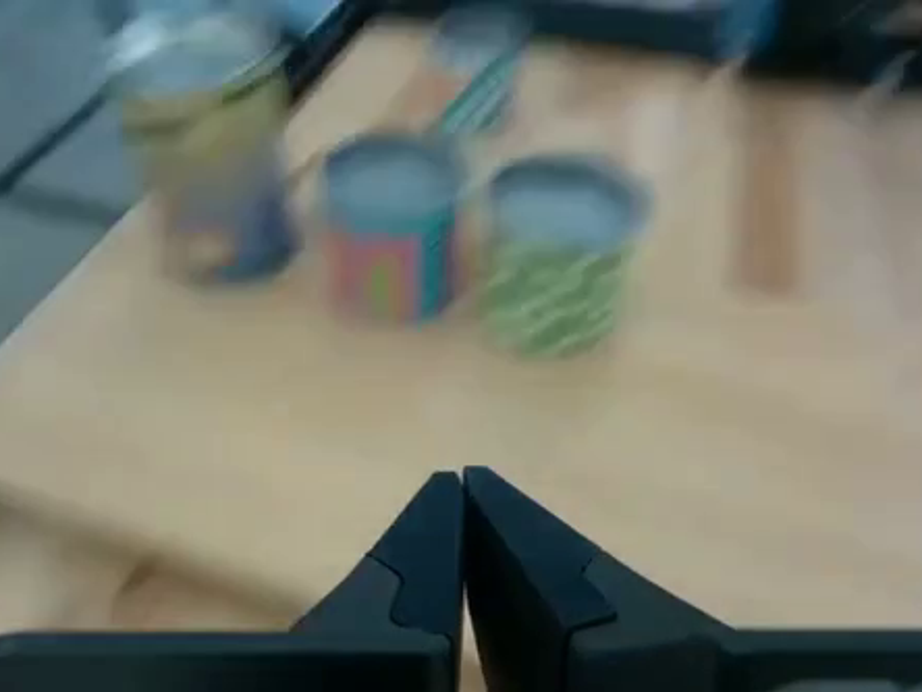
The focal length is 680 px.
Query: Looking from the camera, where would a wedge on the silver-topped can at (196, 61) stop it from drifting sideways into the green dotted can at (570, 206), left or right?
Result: right
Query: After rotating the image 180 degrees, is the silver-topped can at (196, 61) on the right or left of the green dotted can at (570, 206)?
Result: right
